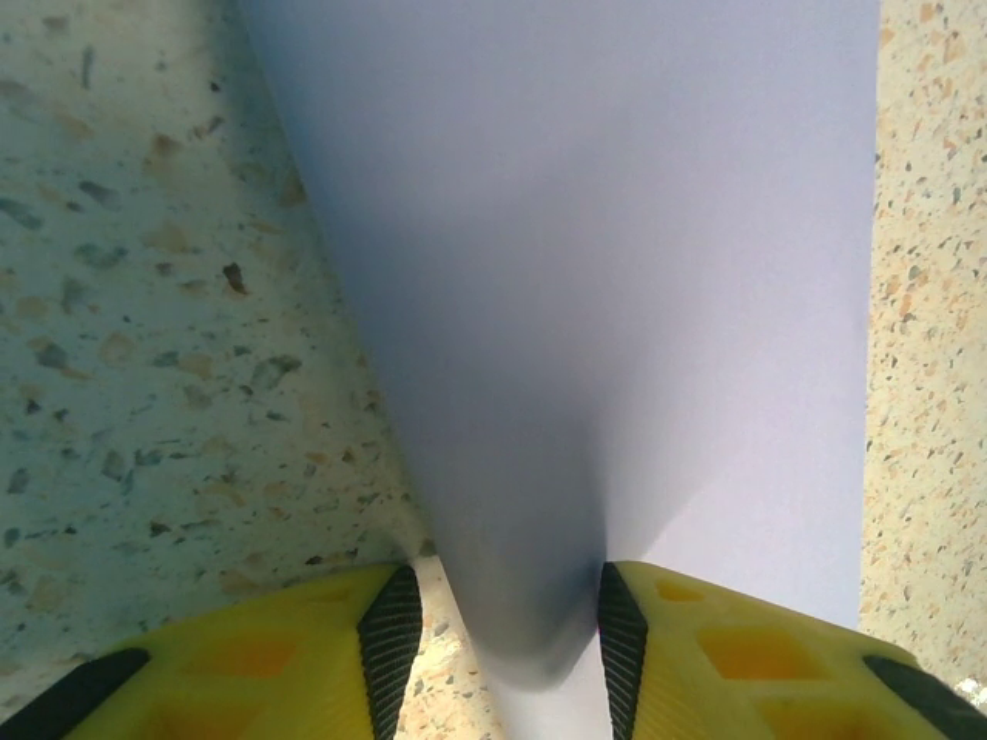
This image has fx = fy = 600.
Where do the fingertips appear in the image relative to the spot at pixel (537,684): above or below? above
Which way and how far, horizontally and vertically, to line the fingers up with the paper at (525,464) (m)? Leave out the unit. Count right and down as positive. [0.003, -0.019]
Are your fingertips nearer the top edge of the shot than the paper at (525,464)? no
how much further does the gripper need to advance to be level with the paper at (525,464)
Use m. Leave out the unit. 0.007
